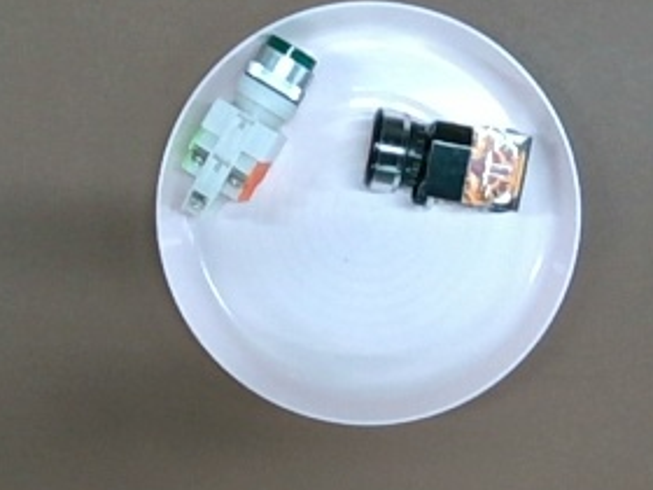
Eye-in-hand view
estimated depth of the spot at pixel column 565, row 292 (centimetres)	40.5
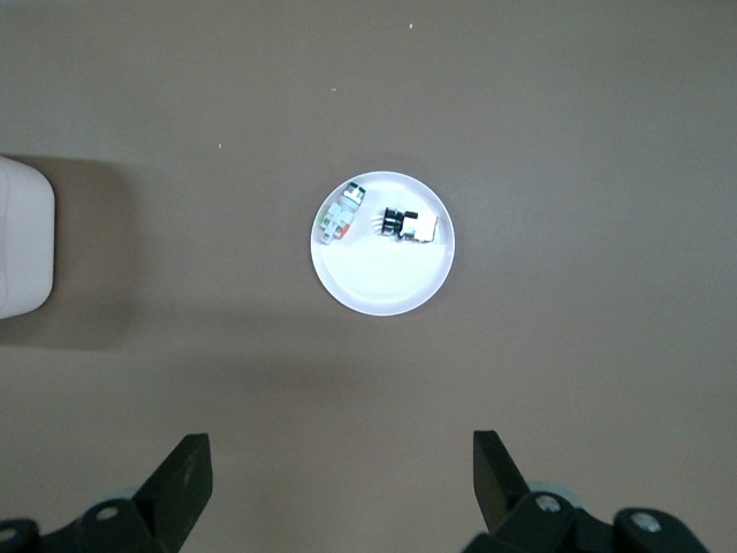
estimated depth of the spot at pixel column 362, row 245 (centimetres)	58.7
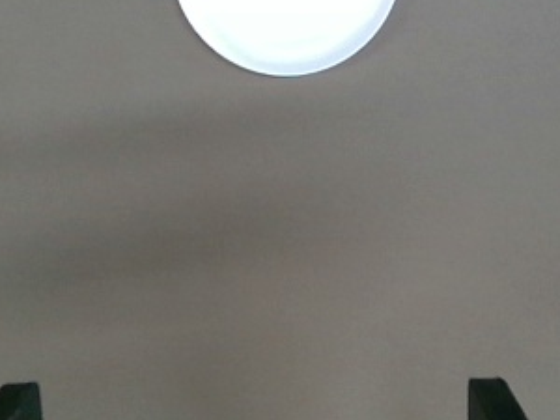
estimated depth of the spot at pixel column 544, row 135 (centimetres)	59.9
